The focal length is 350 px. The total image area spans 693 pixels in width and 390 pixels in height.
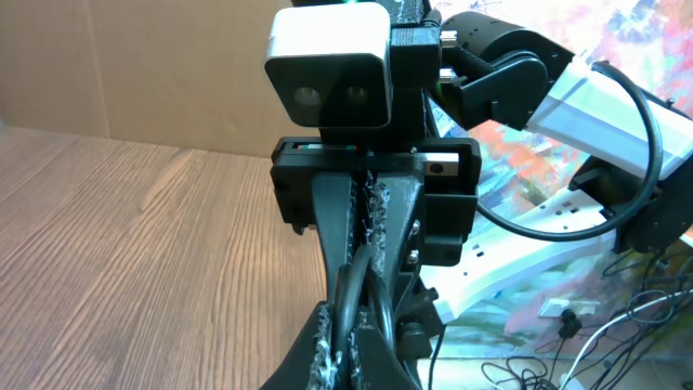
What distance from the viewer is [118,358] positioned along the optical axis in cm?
40.8

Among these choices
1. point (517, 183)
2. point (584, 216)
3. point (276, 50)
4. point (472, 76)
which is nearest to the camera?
point (276, 50)

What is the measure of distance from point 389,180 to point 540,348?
178.5 cm

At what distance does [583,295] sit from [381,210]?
5.267 feet

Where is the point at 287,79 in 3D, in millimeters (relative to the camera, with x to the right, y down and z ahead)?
(-21, -40, 122)

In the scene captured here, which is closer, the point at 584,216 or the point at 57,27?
the point at 584,216

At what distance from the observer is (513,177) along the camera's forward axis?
1020mm

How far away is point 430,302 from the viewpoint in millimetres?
350

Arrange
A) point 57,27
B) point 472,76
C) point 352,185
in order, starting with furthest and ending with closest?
point 57,27, point 472,76, point 352,185

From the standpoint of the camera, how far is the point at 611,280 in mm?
1353

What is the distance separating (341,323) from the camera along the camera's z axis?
7.9 cm

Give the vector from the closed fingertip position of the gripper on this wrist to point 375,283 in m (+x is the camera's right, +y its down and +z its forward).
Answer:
(0.009, -0.008, 0.006)

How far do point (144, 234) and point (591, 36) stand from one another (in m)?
1.030

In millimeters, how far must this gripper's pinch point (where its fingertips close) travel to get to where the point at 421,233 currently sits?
70

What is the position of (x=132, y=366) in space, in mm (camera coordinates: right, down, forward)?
(-249, 198, 404)

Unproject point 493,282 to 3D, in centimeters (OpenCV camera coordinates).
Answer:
(14.6, 8.7, 35.2)

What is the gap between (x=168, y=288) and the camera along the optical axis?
502mm

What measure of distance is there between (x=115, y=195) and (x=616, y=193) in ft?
2.482

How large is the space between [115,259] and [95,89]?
435 mm

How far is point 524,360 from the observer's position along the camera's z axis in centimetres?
155.7

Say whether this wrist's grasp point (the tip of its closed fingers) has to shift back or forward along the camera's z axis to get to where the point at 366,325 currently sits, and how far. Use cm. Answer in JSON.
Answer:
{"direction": "back", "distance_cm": 1.8}

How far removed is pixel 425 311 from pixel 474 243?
3.63 inches

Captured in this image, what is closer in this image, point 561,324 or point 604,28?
point 604,28

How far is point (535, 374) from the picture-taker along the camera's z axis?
1504 millimetres

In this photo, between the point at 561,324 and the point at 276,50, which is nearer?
the point at 276,50

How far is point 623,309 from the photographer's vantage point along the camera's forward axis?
1465 millimetres

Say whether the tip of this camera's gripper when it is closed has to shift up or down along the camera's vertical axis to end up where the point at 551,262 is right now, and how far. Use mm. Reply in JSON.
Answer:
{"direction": "down", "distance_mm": 34}
